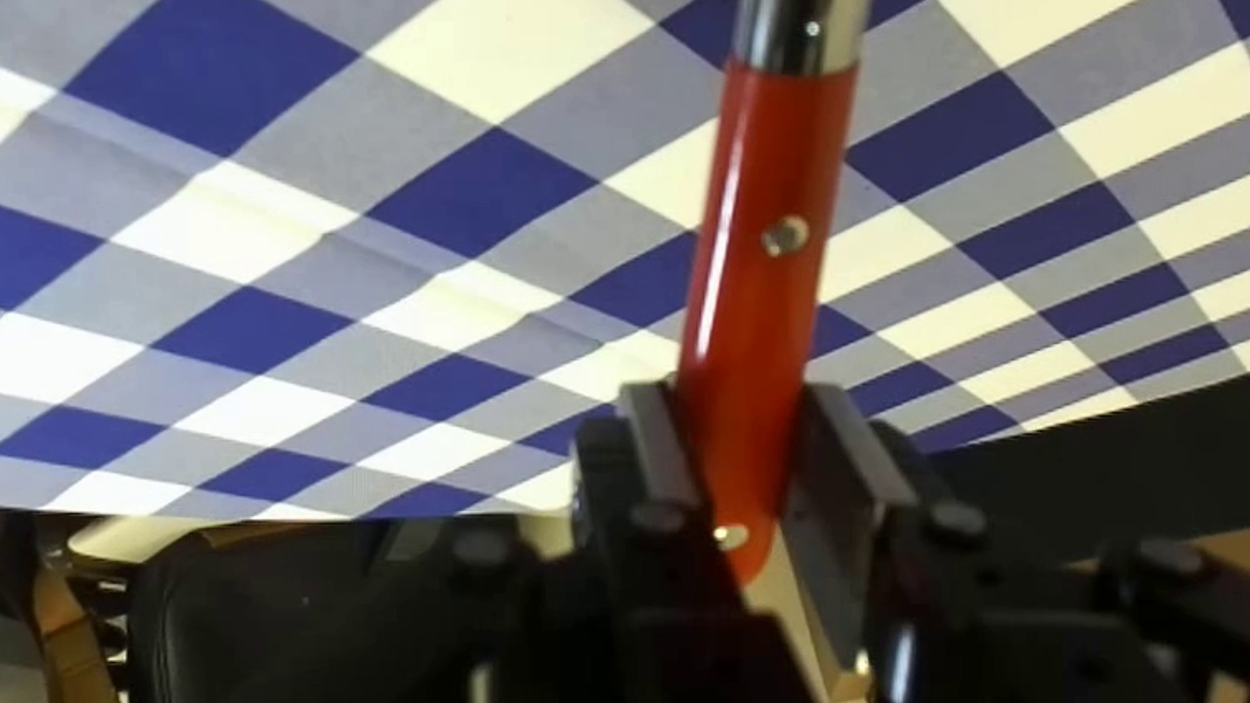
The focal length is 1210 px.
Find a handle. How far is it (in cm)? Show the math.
Position in the image: (781, 113)
Edges: (688, 305), (812, 327)
Apparent size = √((812 − 688)² + (327 − 305)²) = 126 px
Real size ≈ 1.5 cm
Depth = focal length × real size / apparent size = 1210 × 1.5 / 126 = 14.4 cm
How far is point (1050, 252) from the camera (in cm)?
38.6
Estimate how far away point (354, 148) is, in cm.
27.7
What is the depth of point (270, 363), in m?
0.368
